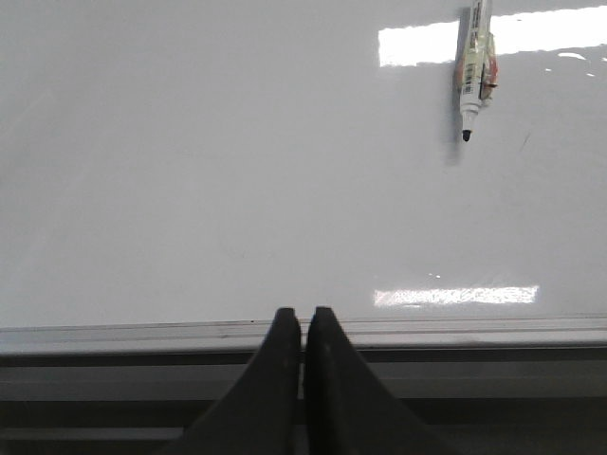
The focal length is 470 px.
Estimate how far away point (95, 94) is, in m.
0.385
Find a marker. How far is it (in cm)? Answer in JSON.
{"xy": [477, 70], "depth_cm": 33.8}
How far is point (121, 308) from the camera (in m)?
0.336
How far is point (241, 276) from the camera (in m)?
0.336
